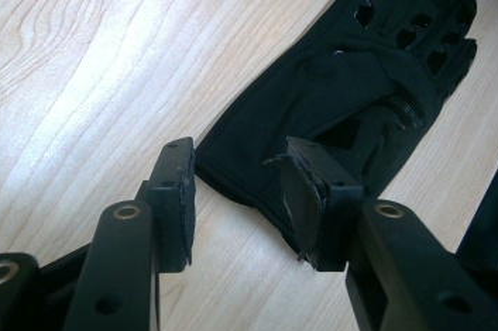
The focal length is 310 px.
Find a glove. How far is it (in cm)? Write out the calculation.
Location: (364, 79)
Edges: (292, 48), (409, 156)
Apparent size = √((409 − 292)² + (156 − 48)²) = 159 px
Real size ≈ 9.5 cm
Distance from the camera = focal length × real size / apparent size = 310 × 9.5 / 159 = 18.5 cm
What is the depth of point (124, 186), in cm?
16.5
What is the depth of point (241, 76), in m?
0.187
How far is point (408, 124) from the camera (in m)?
0.178
